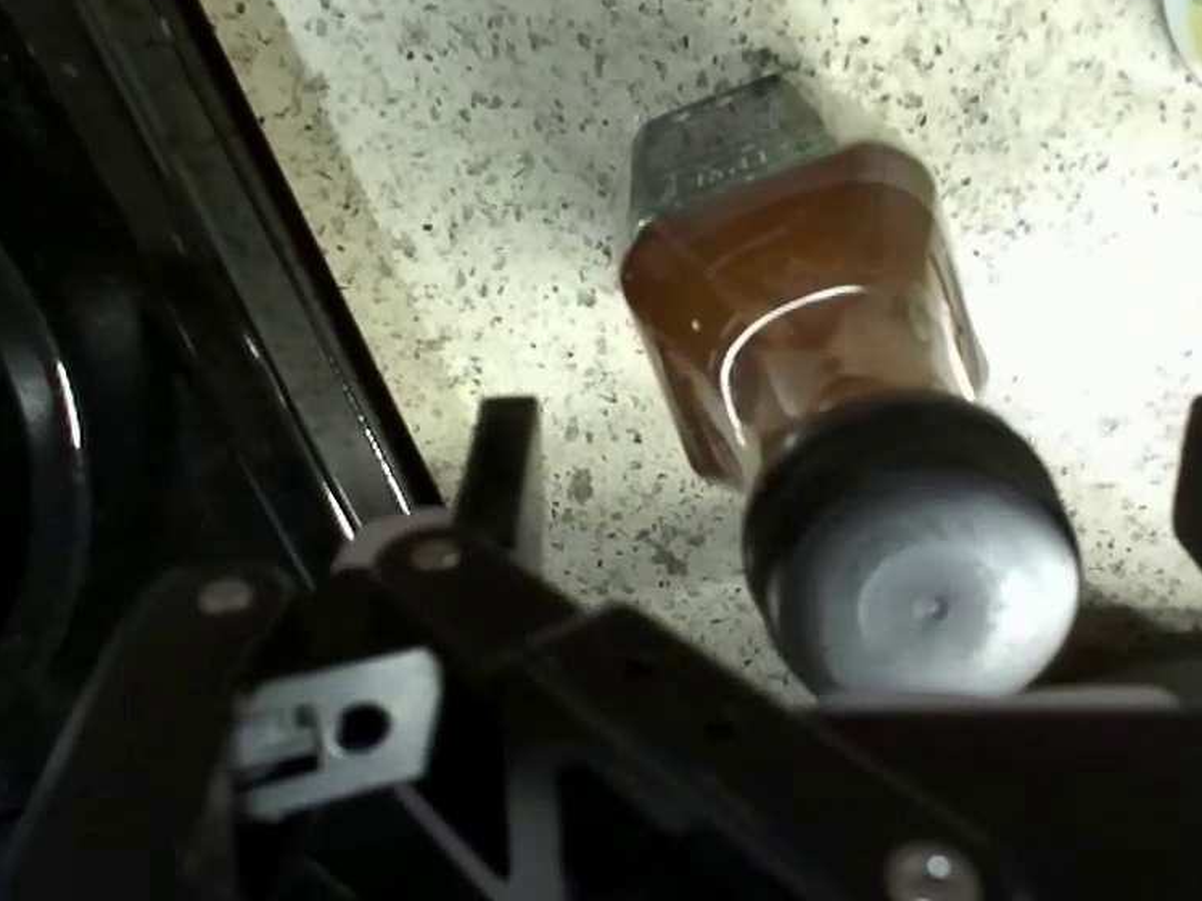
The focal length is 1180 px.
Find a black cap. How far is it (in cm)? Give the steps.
Position in the image: (914, 560)
Endpoints: (744, 543), (1075, 543)
Size in the image = 1075 − 744 = 331 px
Real size ≈ 4.1 cm
Depth = focal length × real size / size in the image = 1180 × 4.1 / 331 = 14.6 cm
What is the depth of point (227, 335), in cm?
29.5
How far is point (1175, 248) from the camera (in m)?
0.354
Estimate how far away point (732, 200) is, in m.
0.217
